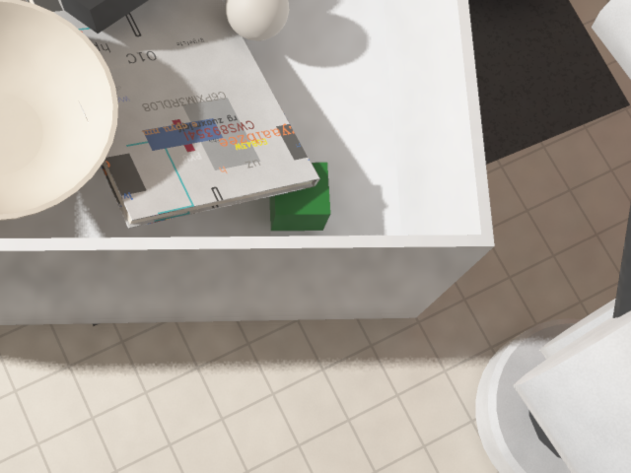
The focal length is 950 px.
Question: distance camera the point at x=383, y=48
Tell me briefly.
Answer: 69.1cm or so.

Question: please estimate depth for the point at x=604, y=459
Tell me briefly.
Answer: Looks like 32.0cm.

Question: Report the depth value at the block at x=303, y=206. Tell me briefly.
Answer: It's about 61.0cm away.

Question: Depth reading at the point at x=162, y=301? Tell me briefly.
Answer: I'd estimate 55.7cm.

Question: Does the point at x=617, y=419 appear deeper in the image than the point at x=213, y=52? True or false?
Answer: False

